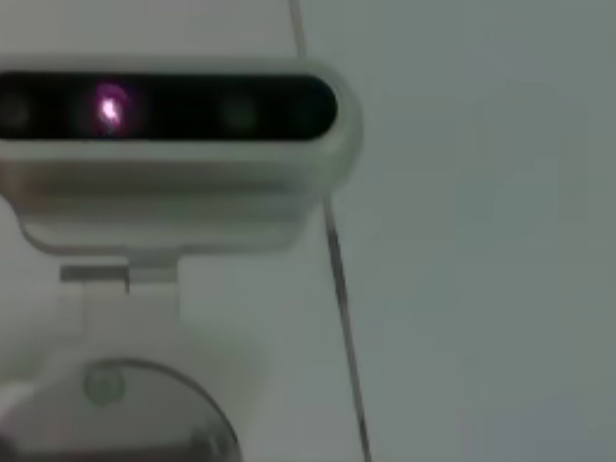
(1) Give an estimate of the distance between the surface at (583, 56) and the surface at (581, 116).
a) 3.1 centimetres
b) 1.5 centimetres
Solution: a) 3.1 centimetres
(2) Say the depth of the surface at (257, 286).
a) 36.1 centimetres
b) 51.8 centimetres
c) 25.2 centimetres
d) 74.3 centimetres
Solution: d) 74.3 centimetres
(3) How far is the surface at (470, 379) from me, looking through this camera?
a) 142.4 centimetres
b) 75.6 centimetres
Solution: b) 75.6 centimetres
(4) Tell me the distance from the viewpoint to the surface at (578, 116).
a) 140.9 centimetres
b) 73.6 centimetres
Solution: b) 73.6 centimetres
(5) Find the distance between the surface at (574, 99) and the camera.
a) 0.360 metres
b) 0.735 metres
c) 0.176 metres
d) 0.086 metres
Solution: b) 0.735 metres
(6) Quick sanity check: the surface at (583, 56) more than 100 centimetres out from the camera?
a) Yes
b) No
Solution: b) No
